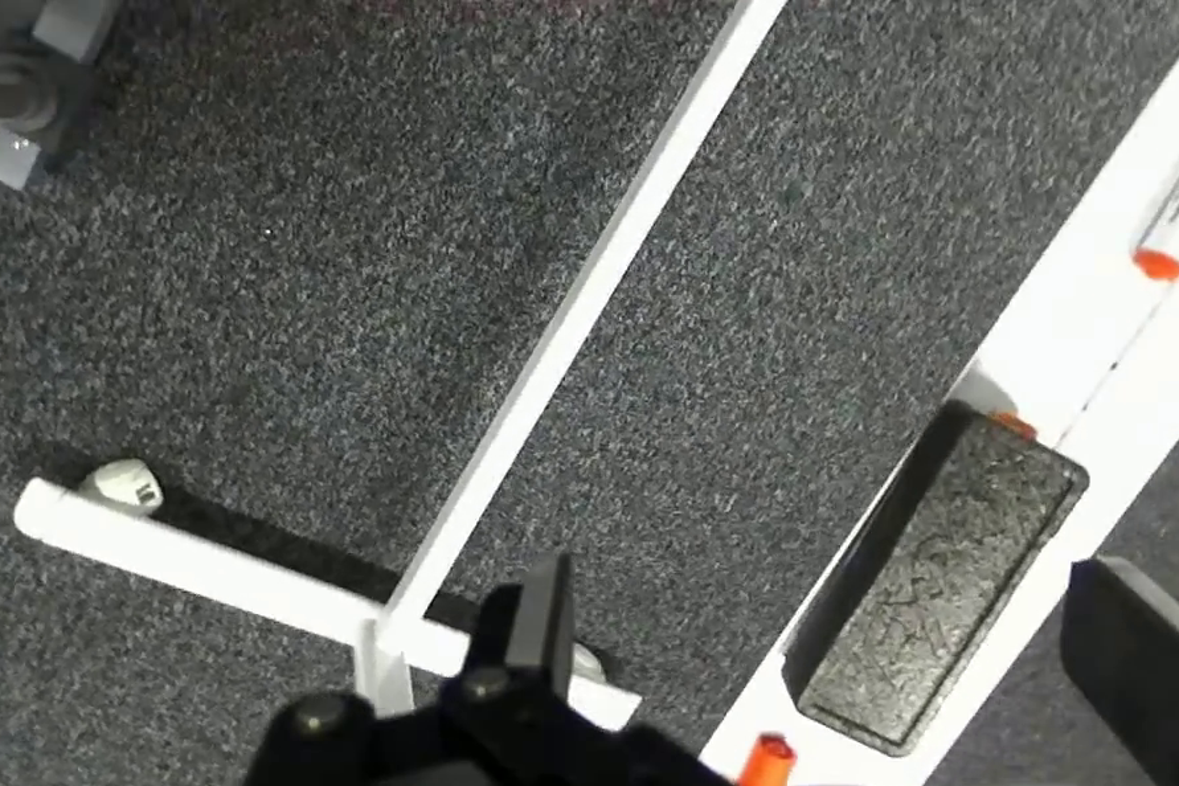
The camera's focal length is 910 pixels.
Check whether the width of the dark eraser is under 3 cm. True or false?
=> false
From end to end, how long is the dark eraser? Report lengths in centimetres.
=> approximately 12.4 cm
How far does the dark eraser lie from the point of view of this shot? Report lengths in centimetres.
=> approximately 31.1 cm
